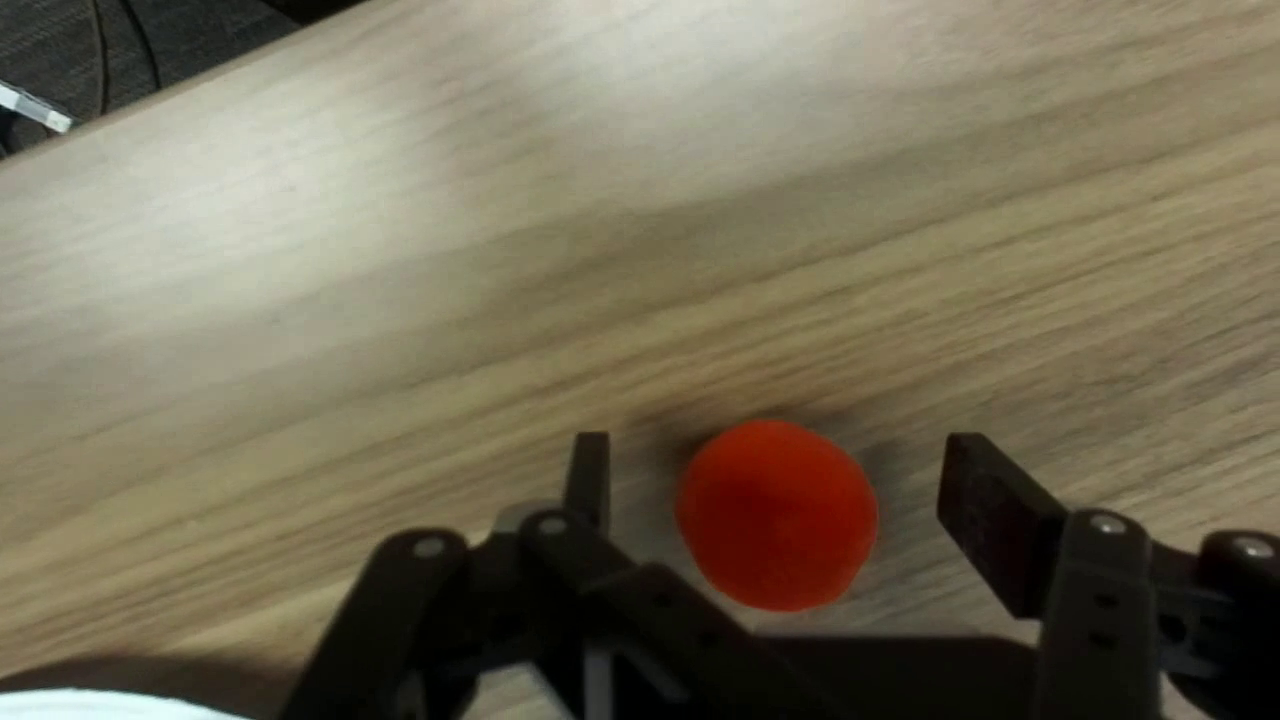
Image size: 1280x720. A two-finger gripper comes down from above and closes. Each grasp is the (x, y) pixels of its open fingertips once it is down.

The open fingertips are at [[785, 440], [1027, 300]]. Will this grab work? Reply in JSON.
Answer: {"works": false, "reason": "finger_hits_object"}

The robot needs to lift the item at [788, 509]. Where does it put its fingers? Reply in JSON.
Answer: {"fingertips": [[646, 549], [884, 429]]}

